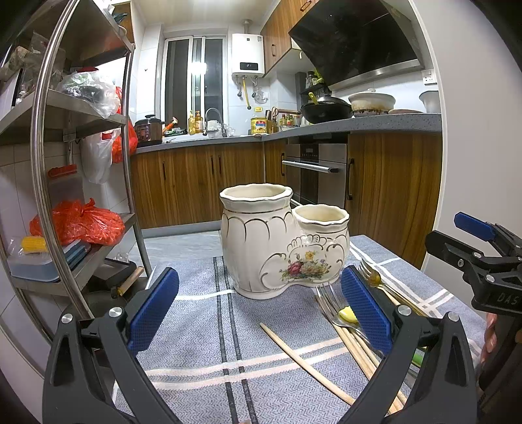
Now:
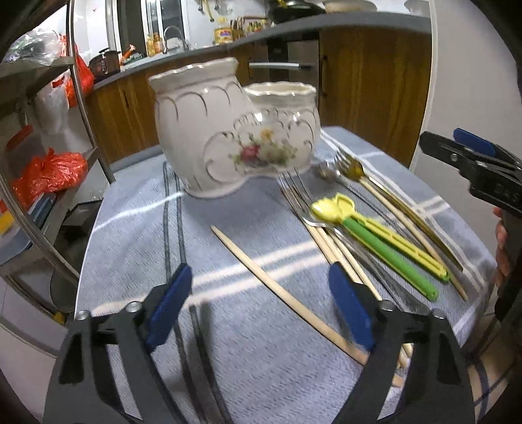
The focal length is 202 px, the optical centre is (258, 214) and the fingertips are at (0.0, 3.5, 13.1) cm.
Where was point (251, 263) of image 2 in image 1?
[291, 352]
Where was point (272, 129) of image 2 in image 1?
[314, 251]
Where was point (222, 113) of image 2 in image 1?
[280, 238]
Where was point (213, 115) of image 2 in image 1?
[273, 240]
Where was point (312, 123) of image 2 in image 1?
[344, 244]
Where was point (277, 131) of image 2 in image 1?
[318, 252]
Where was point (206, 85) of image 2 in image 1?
[270, 214]
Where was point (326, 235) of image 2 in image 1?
[349, 333]
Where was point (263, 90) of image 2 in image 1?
[309, 219]
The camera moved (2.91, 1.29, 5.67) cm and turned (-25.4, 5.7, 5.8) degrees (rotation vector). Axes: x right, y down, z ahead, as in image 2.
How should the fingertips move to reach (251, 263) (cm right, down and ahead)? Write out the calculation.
Match in image 1: (291, 352)
Lens distortion: too large to triangulate
Depth by eye: about 14.6 cm
Right of the camera: about -0.6 cm
Down from the camera: about 3.7 cm
Offset = (right, down, depth) - fingertips = (-0.6, 3.7, 14.6) - (0.0, 3.5, 13.1) = (-0.6, 0.2, 1.5) cm
Between the fingers? maybe
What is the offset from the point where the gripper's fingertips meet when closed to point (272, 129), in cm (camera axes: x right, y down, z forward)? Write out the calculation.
Match in image 1: (314, 251)
Lens distortion: too large to triangulate
Depth by eye: about 17.5 cm
Right of the camera: about 1.3 cm
Down from the camera: about -7.9 cm
Offset = (right, down, depth) - fingertips = (1.3, -7.9, 17.5) - (0.0, 3.5, 13.1) = (1.3, -11.4, 4.4) cm
Between the fingers? no
